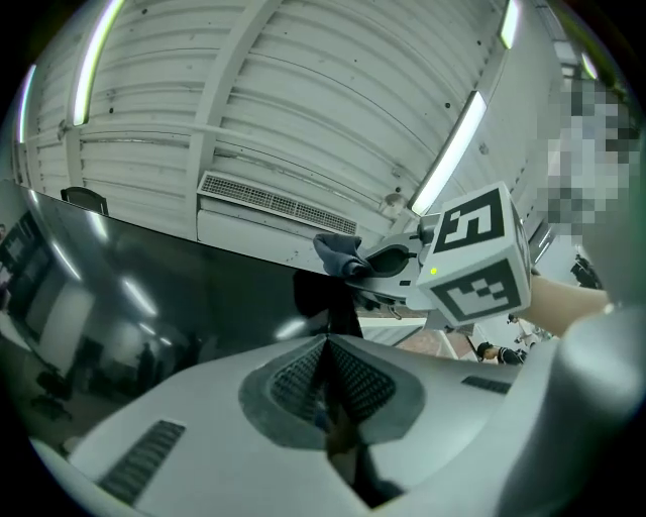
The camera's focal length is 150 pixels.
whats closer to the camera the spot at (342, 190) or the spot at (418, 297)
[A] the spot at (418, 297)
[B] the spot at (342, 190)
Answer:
A
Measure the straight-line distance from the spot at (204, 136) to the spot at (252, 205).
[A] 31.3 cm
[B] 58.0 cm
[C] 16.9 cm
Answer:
B
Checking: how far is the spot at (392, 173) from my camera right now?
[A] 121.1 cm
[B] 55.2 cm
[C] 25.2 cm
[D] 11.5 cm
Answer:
A
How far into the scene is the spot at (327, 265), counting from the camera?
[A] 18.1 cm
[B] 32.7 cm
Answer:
A
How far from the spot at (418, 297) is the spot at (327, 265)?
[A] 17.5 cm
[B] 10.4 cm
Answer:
B
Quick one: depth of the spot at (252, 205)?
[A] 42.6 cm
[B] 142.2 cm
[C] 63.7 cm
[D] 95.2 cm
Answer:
D
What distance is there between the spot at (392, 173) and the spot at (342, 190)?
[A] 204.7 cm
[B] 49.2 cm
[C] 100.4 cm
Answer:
B
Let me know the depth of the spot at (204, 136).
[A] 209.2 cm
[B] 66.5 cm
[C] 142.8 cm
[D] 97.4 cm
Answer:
B
